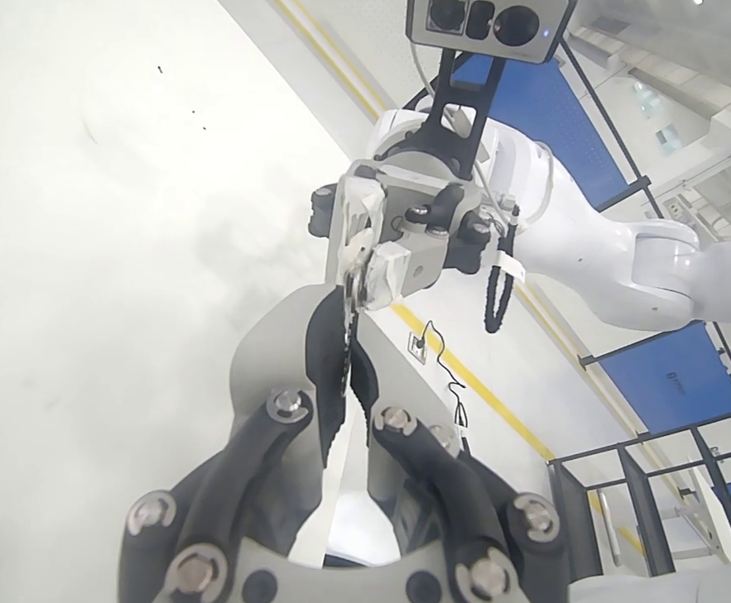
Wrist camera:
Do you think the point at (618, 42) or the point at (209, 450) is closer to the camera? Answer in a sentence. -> The point at (618, 42) and the point at (209, 450) differ in depth, and the closer of them is the point at (209, 450).
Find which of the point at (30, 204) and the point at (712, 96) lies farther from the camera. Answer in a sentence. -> Comparing the point at (712, 96) and the point at (30, 204), the more distant object is the point at (712, 96).
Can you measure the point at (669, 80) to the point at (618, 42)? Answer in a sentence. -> Going straight from the point at (669, 80) to the point at (618, 42) covers 0.89 m.
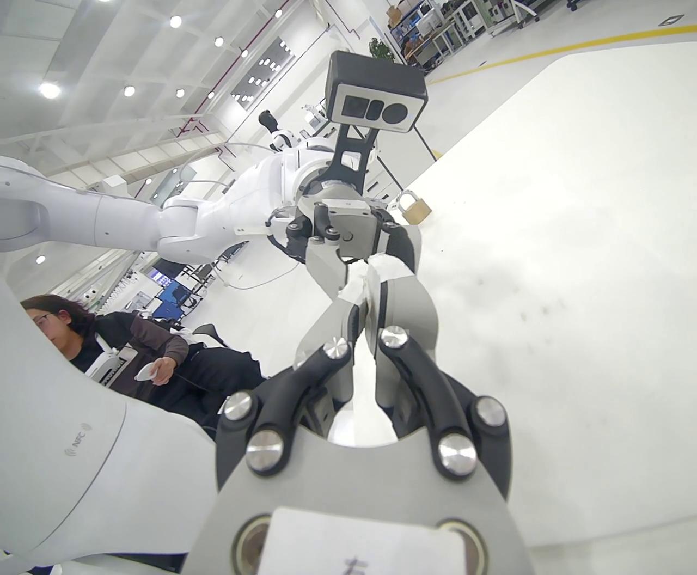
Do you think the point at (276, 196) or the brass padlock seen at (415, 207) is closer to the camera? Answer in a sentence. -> The point at (276, 196) and the brass padlock seen at (415, 207) differ in depth, and the closer of them is the point at (276, 196).
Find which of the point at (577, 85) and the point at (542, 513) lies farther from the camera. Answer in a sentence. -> Comparing the point at (542, 513) and the point at (577, 85), the more distant object is the point at (577, 85).
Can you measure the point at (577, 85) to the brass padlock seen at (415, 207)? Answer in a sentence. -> Going straight from the point at (577, 85) to the brass padlock seen at (415, 207) covers 0.30 m.
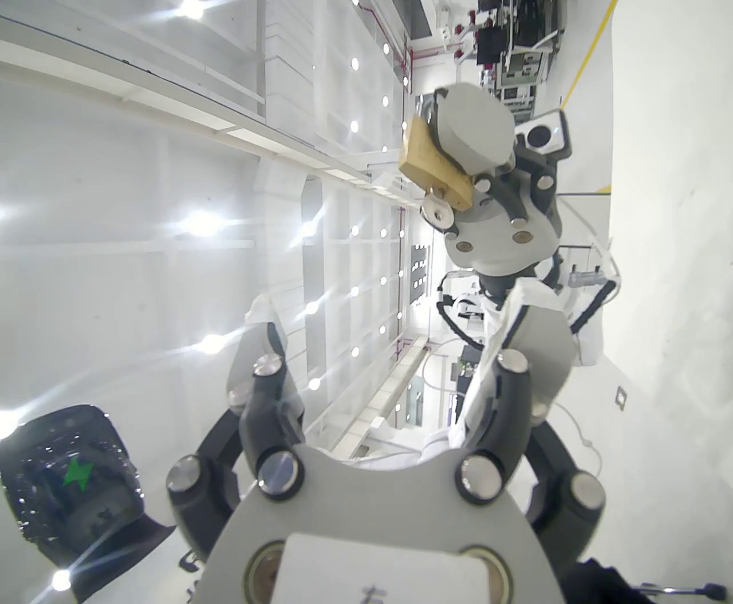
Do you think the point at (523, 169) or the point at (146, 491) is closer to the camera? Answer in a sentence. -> The point at (523, 169) and the point at (146, 491) differ in depth, and the closer of them is the point at (523, 169).
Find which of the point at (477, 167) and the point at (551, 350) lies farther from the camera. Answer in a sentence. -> Comparing the point at (551, 350) and the point at (477, 167), the more distant object is the point at (477, 167).
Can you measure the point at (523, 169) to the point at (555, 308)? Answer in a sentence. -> Going straight from the point at (523, 169) to the point at (555, 308) covers 0.15 m.
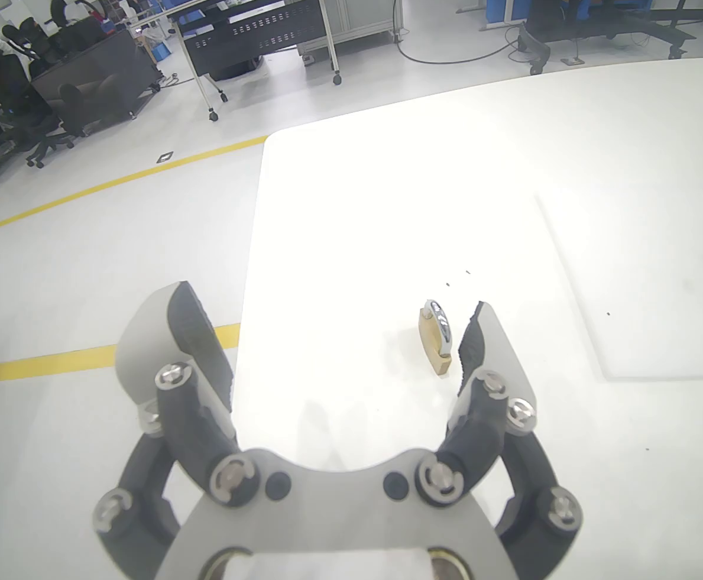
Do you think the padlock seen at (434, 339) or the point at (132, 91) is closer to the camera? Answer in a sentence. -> The padlock seen at (434, 339) and the point at (132, 91) differ in depth, and the closer of them is the padlock seen at (434, 339).
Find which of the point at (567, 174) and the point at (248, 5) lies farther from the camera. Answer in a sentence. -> Comparing the point at (248, 5) and the point at (567, 174), the more distant object is the point at (248, 5).
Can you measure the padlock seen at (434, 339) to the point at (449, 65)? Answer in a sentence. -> Going straight from the padlock seen at (434, 339) to the point at (449, 65) covers 2.82 m.
